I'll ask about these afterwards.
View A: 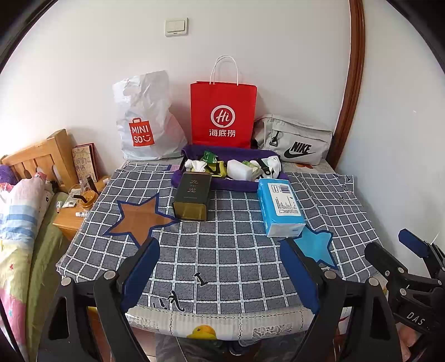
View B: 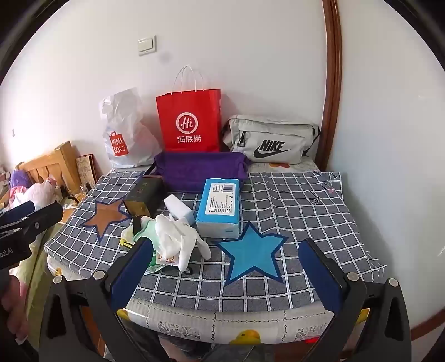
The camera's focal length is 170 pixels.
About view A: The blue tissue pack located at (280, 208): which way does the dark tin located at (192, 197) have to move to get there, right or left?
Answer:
right
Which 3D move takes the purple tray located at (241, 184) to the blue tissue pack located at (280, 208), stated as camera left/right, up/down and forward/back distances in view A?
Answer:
0.079 m to the right / 0.057 m down / 0.104 m back
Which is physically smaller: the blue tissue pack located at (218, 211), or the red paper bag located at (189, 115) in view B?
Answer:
the blue tissue pack
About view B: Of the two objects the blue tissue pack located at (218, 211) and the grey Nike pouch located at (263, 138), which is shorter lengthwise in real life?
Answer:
the blue tissue pack
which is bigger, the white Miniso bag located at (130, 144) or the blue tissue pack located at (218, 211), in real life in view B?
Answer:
the white Miniso bag
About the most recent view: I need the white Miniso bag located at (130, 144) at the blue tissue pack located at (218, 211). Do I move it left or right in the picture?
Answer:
right
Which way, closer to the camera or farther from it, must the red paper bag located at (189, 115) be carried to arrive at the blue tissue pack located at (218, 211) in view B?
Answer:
closer
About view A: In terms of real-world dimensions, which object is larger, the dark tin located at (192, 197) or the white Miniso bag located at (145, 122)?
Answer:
the white Miniso bag
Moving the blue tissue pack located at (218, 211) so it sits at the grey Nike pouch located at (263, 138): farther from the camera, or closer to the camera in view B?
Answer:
farther
